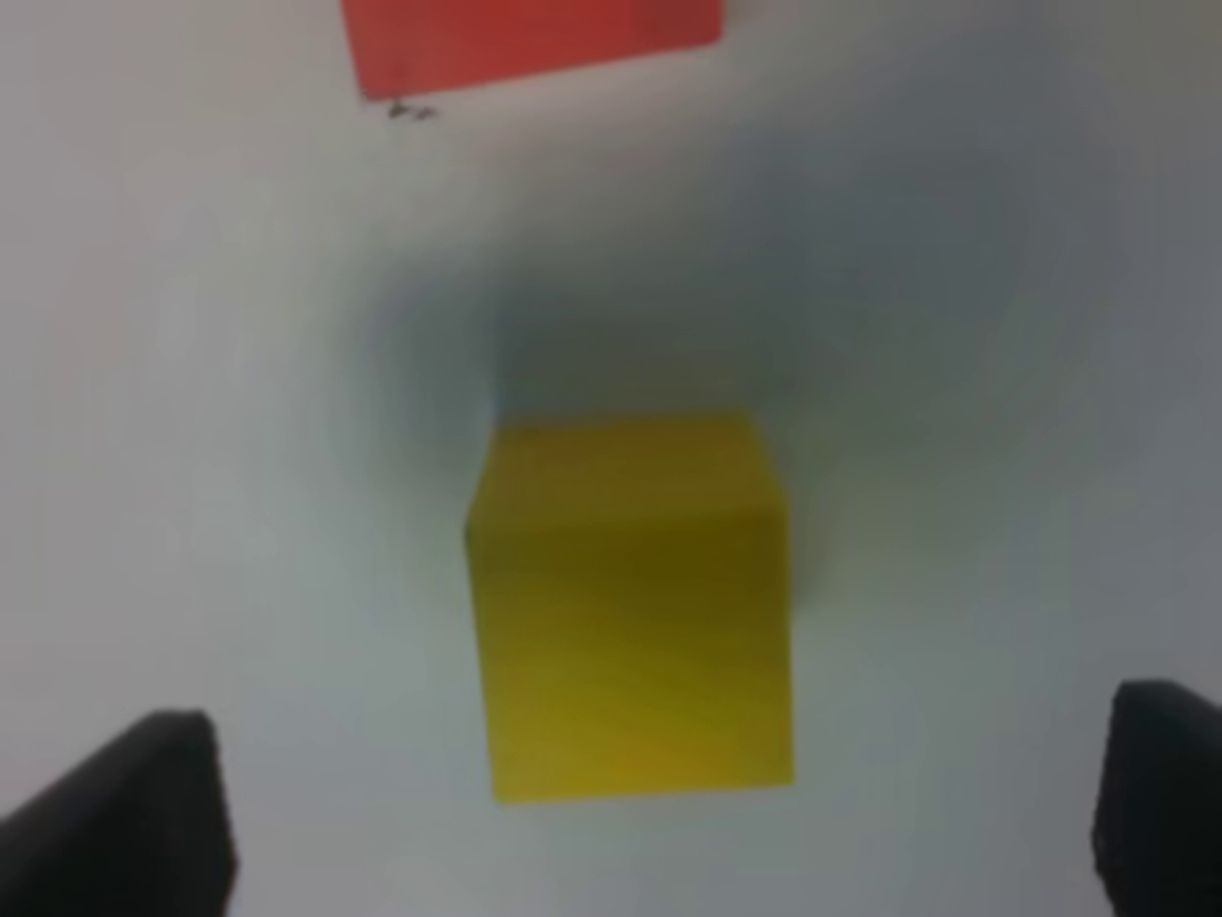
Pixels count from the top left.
Distance of the red cube at <526, 39> from the lens?
[A] 6 cm [B] 13 cm
Answer:
[B]
The yellow cube at <634, 604> — how wide is it in reality?
[A] 24 cm [B] 13 cm [C] 4 cm [D] 7 cm
Answer:
[C]
